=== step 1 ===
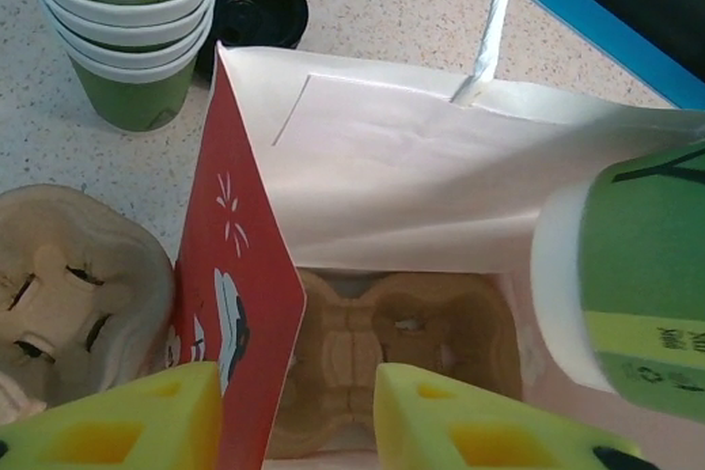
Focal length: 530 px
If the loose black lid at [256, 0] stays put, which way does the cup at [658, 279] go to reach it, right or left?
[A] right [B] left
B
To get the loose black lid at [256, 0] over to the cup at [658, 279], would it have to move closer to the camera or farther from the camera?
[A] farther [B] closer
B
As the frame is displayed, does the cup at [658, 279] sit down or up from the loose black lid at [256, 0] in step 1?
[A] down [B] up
A
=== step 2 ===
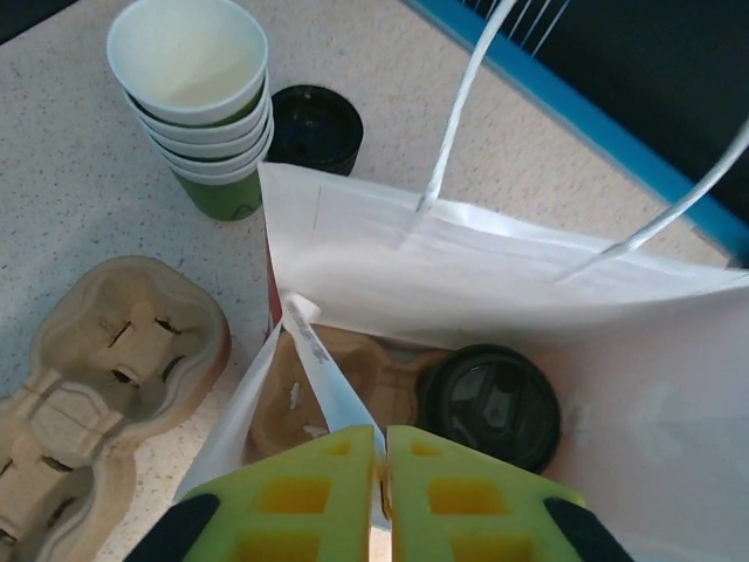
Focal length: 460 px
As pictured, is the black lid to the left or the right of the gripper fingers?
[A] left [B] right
B
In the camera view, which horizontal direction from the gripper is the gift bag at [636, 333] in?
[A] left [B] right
B
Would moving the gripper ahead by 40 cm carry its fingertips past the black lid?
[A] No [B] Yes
B
